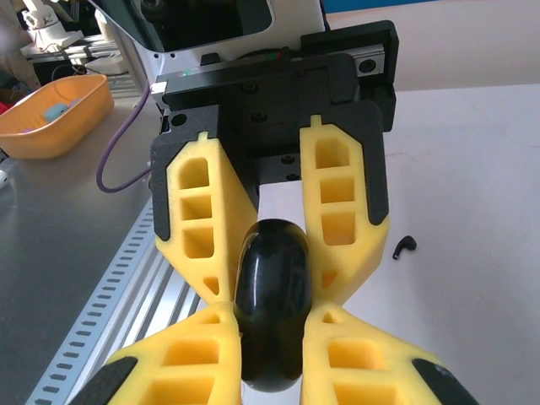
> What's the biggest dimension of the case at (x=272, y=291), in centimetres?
approximately 4 centimetres
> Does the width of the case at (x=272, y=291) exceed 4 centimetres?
no
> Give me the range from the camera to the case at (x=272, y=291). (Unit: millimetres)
approximately 80 millimetres
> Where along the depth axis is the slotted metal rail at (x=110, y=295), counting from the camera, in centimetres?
approximately 38 centimetres
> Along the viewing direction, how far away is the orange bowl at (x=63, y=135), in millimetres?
approximately 609 millimetres
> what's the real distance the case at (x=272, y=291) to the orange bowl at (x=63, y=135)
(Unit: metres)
approximately 0.67 metres
